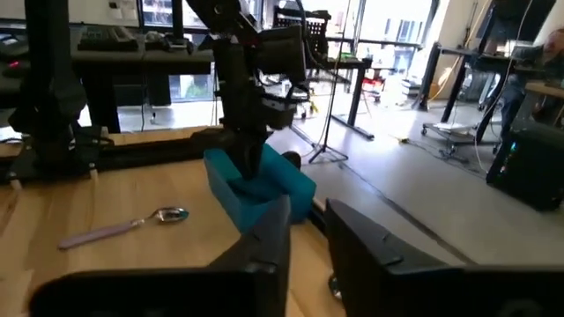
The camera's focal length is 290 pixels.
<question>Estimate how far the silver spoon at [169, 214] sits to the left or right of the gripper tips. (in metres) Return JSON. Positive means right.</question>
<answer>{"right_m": -0.195}</answer>
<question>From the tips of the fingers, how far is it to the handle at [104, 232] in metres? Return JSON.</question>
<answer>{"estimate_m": 0.400}</answer>
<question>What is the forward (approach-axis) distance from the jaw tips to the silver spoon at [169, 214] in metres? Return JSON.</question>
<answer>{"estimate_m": 0.288}</answer>
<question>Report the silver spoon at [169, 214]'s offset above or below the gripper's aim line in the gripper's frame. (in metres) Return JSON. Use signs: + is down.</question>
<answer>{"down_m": 0.182}</answer>
